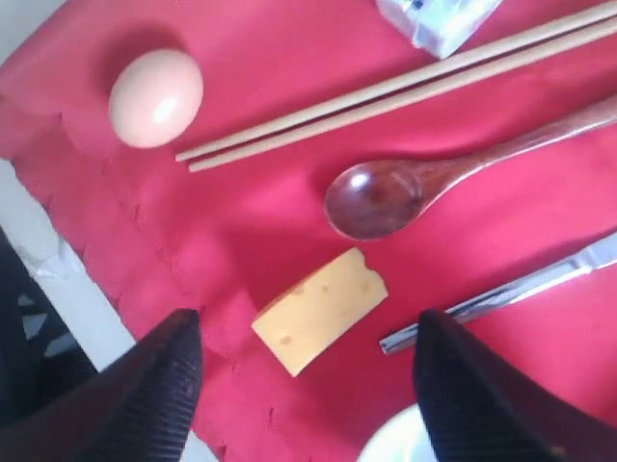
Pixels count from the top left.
[INFO] required lateral move for the metal knife: right
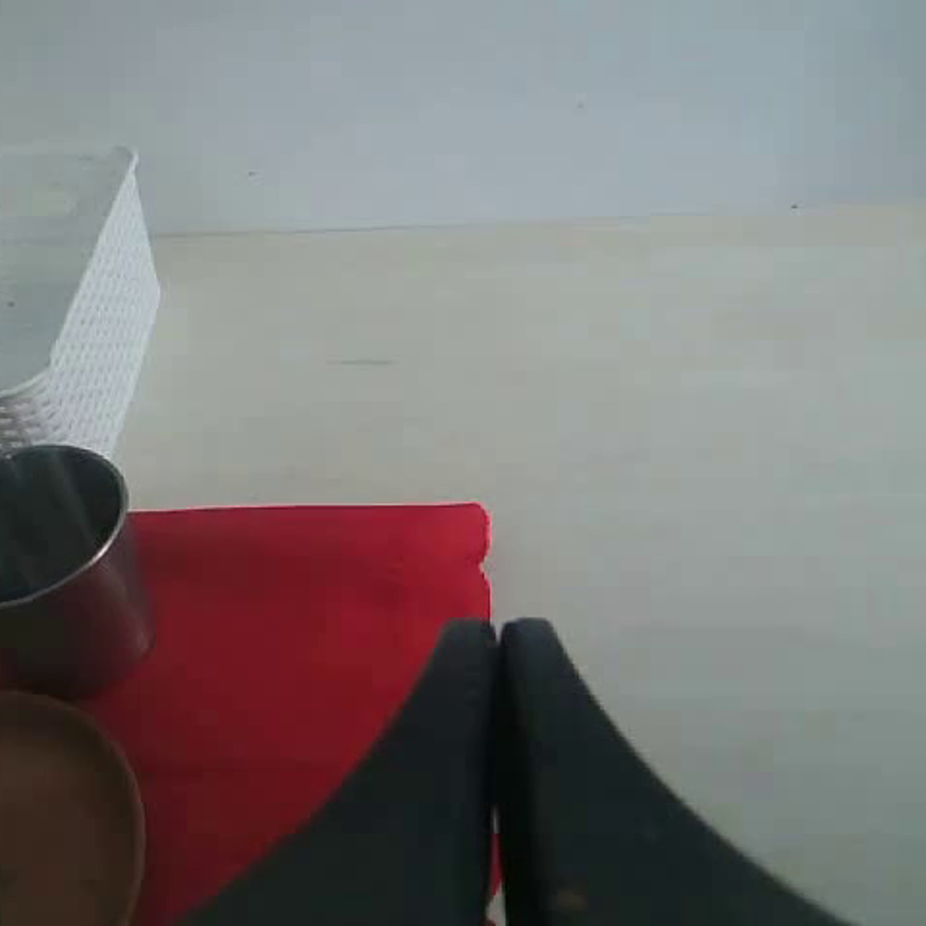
[INFO] required lateral move for the cup: left
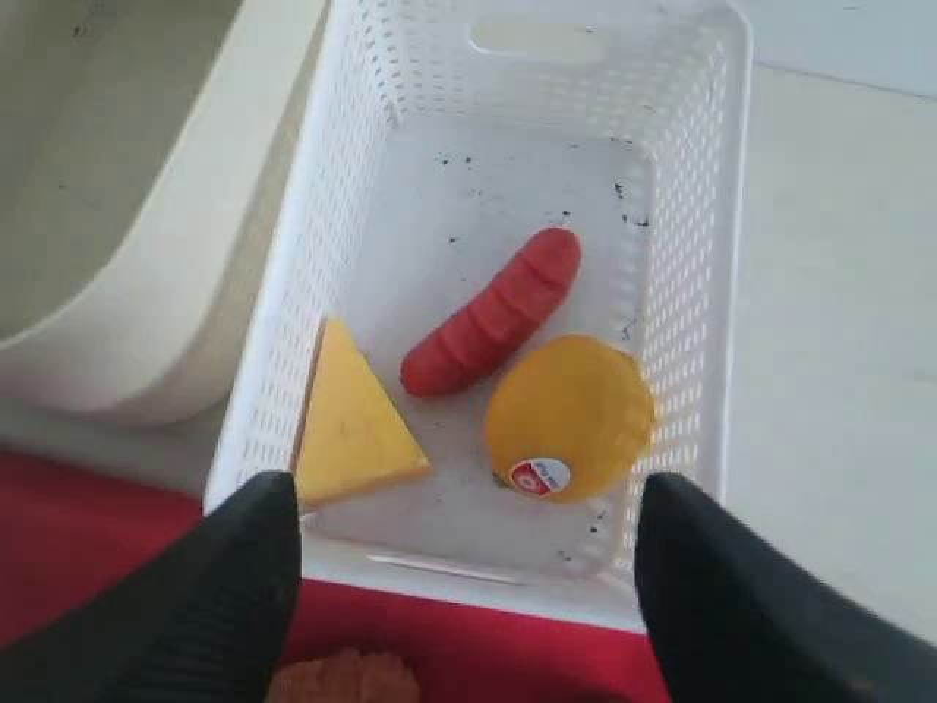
[INFO] required lateral move for the lemon: right
